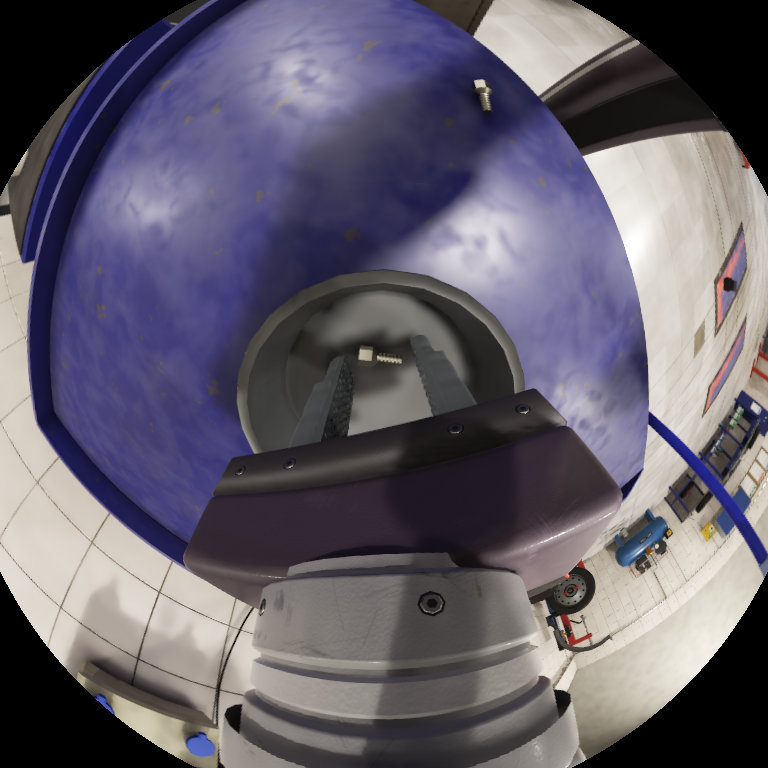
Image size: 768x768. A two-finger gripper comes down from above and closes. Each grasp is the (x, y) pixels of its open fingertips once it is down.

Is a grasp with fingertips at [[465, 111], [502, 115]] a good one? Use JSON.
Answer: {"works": true}

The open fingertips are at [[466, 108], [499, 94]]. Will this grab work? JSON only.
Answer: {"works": true}

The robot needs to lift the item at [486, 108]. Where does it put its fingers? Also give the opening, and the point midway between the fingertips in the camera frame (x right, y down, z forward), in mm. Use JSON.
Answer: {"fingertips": [[451, 83], [507, 113]], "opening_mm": 47, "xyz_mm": [71, -211, 93]}

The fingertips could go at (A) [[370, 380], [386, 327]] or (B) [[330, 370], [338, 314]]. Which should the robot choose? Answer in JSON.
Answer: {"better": "A", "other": "misses"}

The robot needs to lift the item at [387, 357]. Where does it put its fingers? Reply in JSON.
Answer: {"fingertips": [[377, 374], [382, 331]]}

